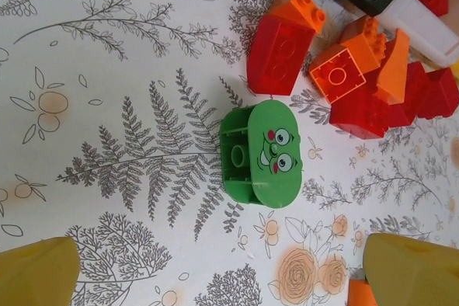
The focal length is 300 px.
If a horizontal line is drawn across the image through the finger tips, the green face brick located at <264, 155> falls above it.
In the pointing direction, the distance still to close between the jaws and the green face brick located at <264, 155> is 3.2 inches.
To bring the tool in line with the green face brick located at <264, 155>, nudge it right.
